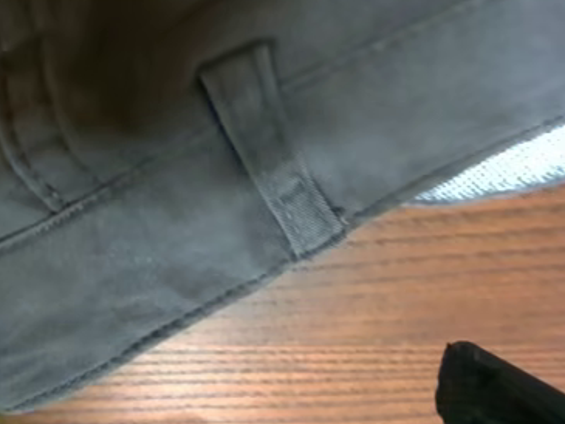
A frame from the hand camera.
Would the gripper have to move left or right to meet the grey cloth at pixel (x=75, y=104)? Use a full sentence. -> Aligning the TCP with the grey cloth at pixel (x=75, y=104) requires a shift to the left.
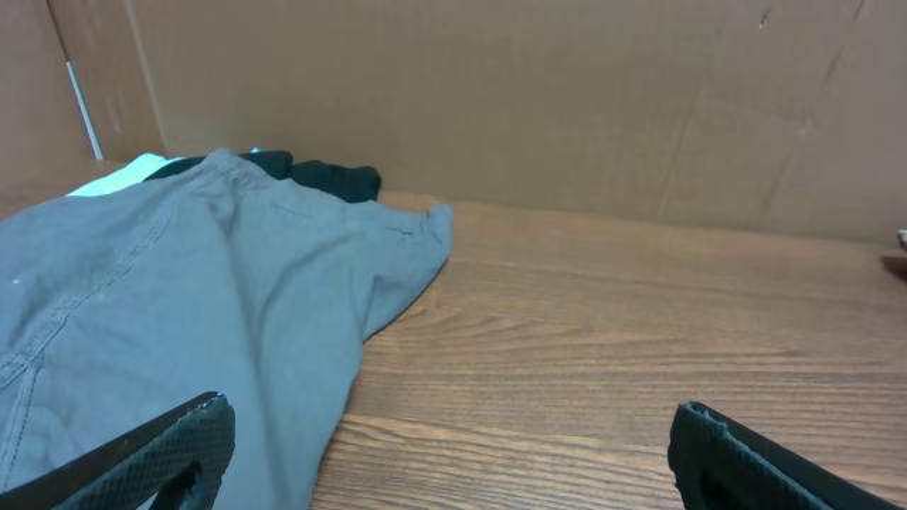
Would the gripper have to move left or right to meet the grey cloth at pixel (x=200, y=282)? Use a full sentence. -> Aligning the TCP with the grey cloth at pixel (x=200, y=282) requires a shift to the left.
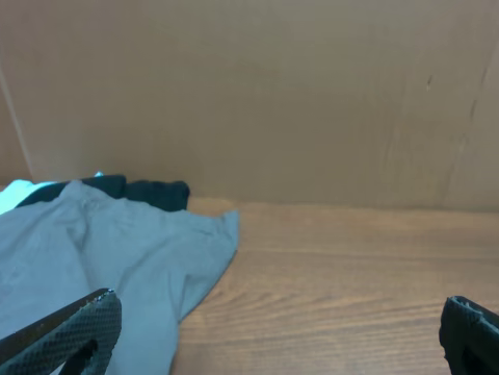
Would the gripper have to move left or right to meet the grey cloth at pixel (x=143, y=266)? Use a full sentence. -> Aligning the TCP with the grey cloth at pixel (x=143, y=266) requires a shift to the left.
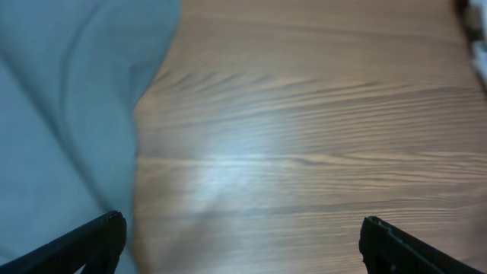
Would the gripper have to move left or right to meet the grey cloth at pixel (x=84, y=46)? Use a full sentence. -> Aligning the TCP with the grey cloth at pixel (x=84, y=46) requires a shift to the left.
